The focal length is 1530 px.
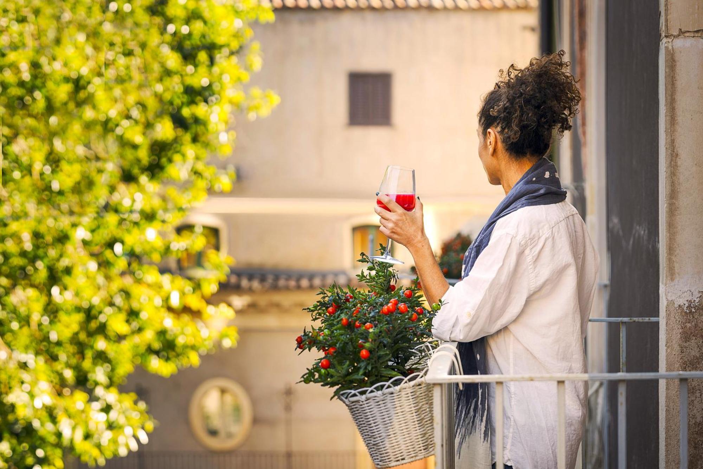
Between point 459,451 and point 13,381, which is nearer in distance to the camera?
point 459,451

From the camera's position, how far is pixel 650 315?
229 inches

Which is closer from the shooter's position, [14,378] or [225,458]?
[14,378]

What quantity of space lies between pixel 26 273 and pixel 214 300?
52.8 ft

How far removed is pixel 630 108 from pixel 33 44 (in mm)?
8264

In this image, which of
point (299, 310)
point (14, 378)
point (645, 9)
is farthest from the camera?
point (299, 310)

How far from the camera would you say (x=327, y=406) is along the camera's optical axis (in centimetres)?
2964

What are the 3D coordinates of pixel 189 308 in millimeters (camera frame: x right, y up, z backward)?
(-3136, -1434, -29609)

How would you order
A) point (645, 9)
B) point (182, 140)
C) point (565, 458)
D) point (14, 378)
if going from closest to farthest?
1. point (565, 458)
2. point (645, 9)
3. point (14, 378)
4. point (182, 140)

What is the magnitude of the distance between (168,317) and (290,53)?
1494 centimetres

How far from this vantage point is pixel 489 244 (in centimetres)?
325

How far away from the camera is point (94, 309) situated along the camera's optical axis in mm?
13516

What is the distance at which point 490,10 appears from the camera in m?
28.5

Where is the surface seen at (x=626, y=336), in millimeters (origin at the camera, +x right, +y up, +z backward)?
(1240, -460, -6906)

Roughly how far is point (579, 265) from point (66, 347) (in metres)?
10.5

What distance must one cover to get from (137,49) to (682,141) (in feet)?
36.7

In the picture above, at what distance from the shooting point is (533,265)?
10.6 feet

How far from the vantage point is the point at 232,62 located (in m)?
15.7

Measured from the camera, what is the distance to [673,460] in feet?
14.1

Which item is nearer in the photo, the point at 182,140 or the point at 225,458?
the point at 182,140

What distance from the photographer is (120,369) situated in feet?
45.9

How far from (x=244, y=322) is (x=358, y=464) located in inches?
145

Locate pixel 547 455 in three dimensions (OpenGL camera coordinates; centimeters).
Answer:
(42, -48, -332)
